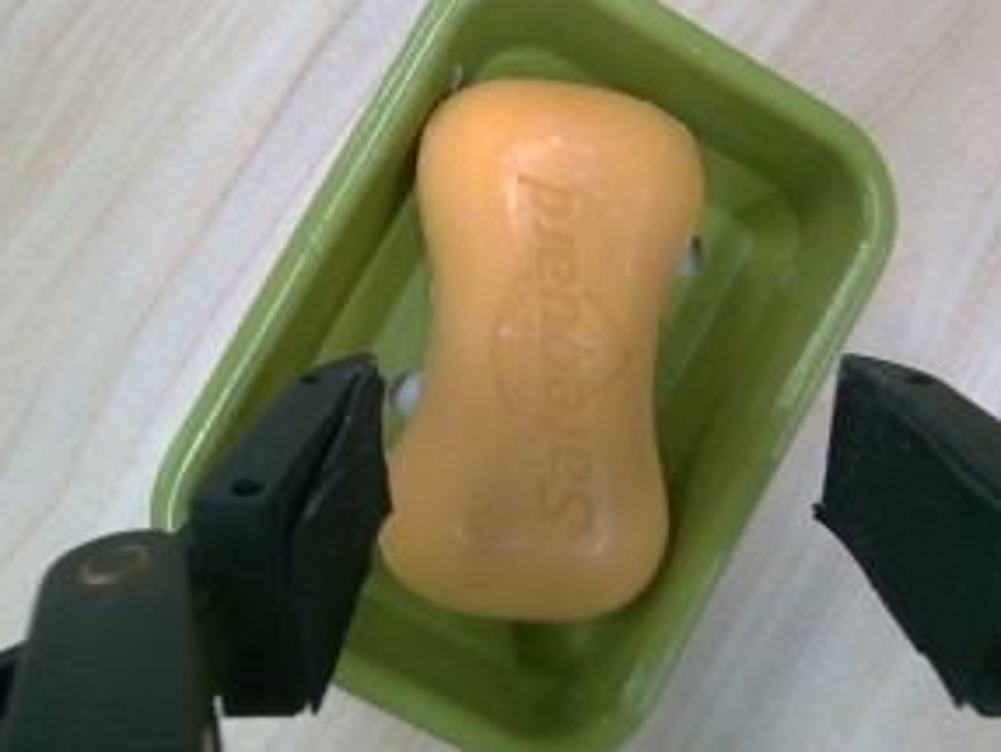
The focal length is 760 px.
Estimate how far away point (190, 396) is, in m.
0.15
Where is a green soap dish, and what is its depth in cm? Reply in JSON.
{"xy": [533, 694], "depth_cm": 13.8}
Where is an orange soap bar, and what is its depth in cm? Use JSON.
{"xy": [561, 169], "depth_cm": 12.4}
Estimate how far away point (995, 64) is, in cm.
17.5
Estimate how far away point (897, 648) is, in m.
0.17
